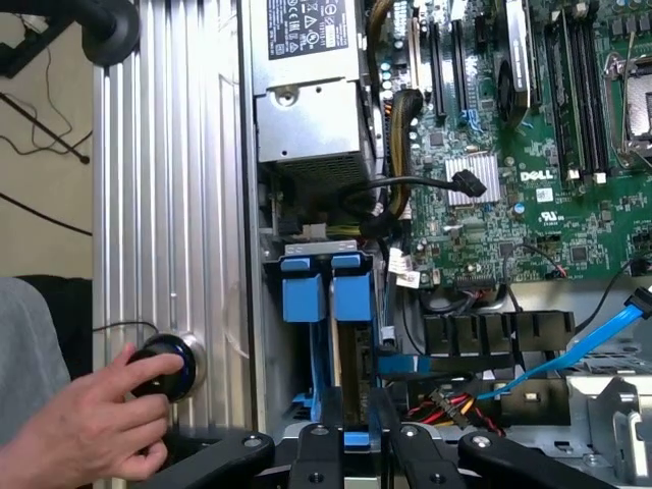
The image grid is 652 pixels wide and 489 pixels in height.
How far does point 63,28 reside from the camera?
4.937 ft

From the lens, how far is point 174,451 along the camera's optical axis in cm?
39.2

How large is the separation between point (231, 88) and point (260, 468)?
1.402 feet

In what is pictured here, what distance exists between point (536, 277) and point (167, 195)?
0.387 meters

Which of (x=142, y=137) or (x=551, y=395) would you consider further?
(x=142, y=137)

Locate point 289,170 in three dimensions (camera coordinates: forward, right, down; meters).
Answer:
(0.268, -0.024, -0.052)

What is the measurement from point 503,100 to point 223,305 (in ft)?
1.083

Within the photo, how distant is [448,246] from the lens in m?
0.366

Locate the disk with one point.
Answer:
(346, 382)

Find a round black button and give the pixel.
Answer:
(181,382)

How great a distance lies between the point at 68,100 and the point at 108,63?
49.29 inches

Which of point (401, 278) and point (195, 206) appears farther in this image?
point (195, 206)

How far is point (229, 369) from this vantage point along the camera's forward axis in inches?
16.56

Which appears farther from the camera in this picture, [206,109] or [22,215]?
[22,215]

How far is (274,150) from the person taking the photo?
0.247m

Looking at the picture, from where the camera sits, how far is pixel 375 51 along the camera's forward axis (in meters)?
0.357

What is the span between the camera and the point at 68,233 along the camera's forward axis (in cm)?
142.3

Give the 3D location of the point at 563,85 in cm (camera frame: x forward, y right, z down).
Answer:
(33.6, 20.2, -13.9)

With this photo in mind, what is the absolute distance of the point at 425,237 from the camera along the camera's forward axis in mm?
367
